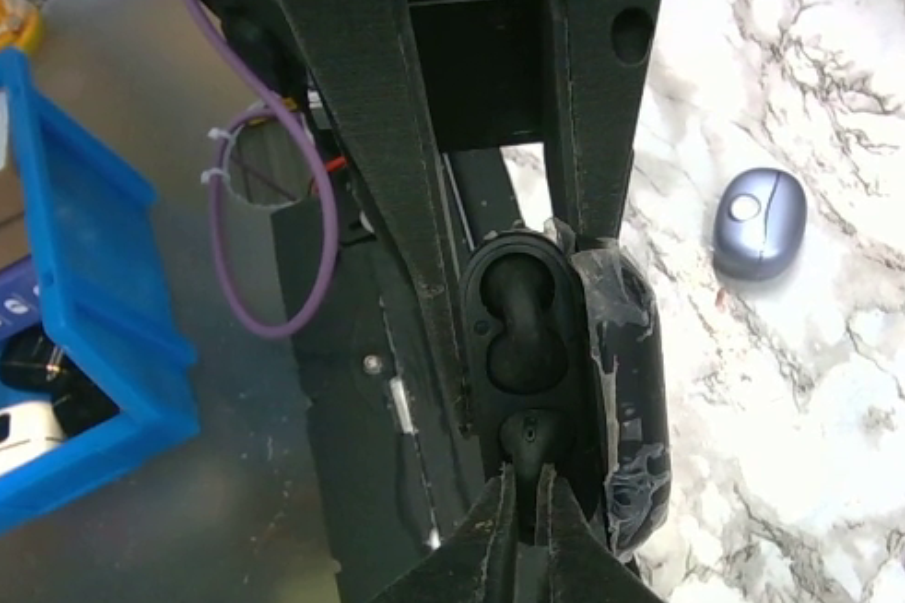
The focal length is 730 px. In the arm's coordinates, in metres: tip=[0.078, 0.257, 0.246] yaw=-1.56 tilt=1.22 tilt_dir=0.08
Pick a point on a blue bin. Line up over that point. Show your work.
Blue bin: at (94, 253)
Where the gripper would land: (637, 587)
Offset right in the picture ≈ -0.293 m
Offset up in the picture ≈ 0.186 m
Picture right, in the arm's axes = (cos(yaw), sin(yaw)) = (cos(-1.56), sin(-1.56)) = (0.011, -1.000)
Picture up, in the arm's axes = (-sin(yaw), cos(yaw)) = (1.000, 0.011)
Move = offset right × picture right + offset up × picture up = -0.293 × (0.011, -1.000) + 0.186 × (1.000, 0.011) = (0.183, 0.295) m
Target = tip + move = (0.078, 0.257) + (0.183, 0.295) = (0.261, 0.552) m
Distance to move = √(0.183² + 0.295²) = 0.347 m
Already lined up (within 0.02 m)? 0.347 ≥ 0.02, so no
